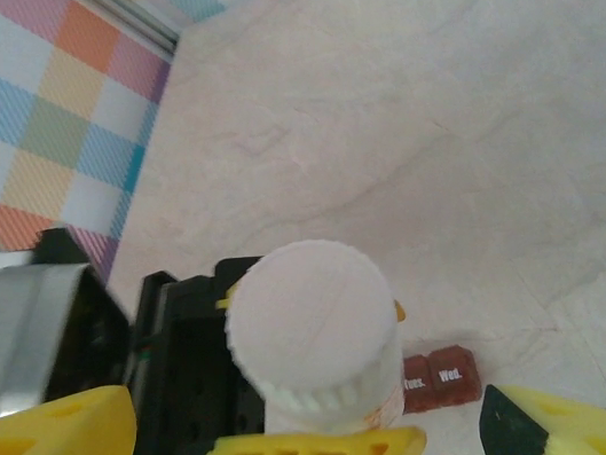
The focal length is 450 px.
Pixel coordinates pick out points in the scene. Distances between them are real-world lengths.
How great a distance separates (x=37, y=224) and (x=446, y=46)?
629 mm

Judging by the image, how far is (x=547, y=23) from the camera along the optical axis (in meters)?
0.376

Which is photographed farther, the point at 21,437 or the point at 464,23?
the point at 464,23

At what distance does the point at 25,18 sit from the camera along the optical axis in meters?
0.676

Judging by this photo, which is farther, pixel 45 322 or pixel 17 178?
pixel 17 178

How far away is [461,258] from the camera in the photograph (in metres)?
0.361

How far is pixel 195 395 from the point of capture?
0.522ft

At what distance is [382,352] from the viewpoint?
9.9 cm

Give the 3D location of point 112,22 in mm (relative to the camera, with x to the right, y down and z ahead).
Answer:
(-329, -354, 779)

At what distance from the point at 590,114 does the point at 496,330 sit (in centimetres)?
17.4

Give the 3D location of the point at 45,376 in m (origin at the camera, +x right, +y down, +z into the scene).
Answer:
(-0.055, 0.032, 0.095)

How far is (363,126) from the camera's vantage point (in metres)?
0.467

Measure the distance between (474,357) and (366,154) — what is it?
22.0 centimetres

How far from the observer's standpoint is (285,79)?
0.572 m

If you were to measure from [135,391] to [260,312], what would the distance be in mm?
75

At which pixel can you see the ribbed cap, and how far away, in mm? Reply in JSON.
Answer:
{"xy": [313, 328], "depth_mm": 103}

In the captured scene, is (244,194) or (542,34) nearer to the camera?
(542,34)

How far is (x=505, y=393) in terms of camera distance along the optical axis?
0.083 meters
